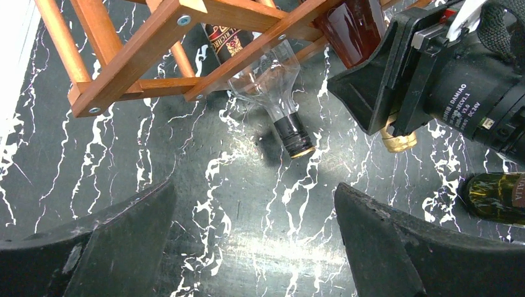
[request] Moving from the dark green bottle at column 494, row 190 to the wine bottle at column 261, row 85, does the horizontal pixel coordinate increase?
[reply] no
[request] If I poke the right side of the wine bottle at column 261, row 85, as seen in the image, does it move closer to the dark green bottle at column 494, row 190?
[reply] no
